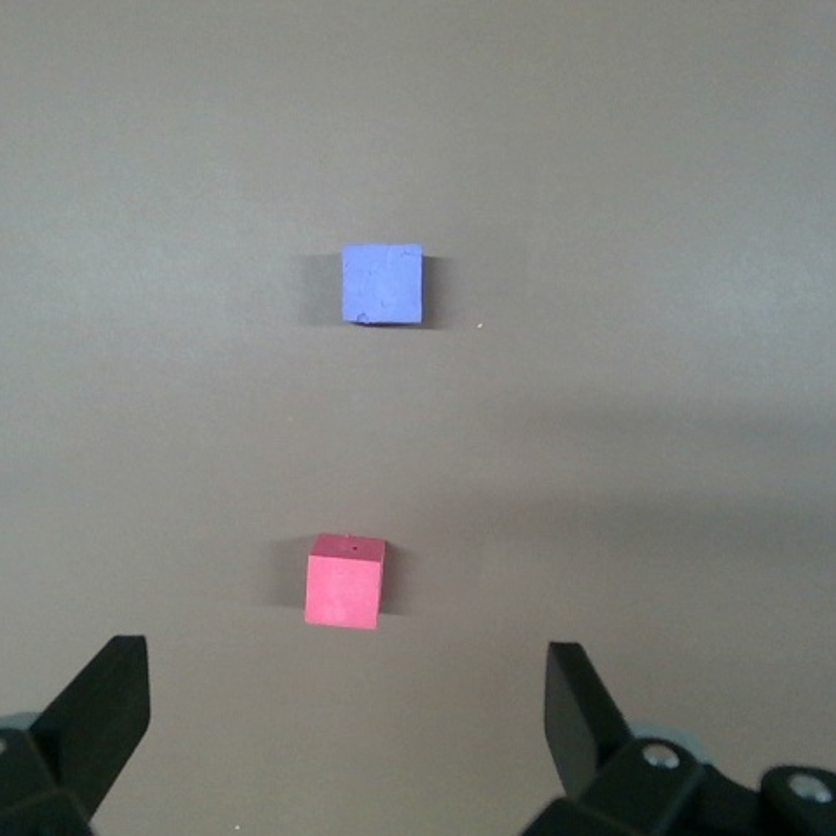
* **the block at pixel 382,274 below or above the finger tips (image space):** Above.
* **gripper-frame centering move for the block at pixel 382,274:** 0.1 in right, then 5.8 in up.
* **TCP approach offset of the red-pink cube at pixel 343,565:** 15.0 in.
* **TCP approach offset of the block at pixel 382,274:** 14.6 in.
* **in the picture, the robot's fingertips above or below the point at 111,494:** Below.
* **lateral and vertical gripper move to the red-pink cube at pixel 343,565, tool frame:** 1.1 in left, then 3.4 in down.
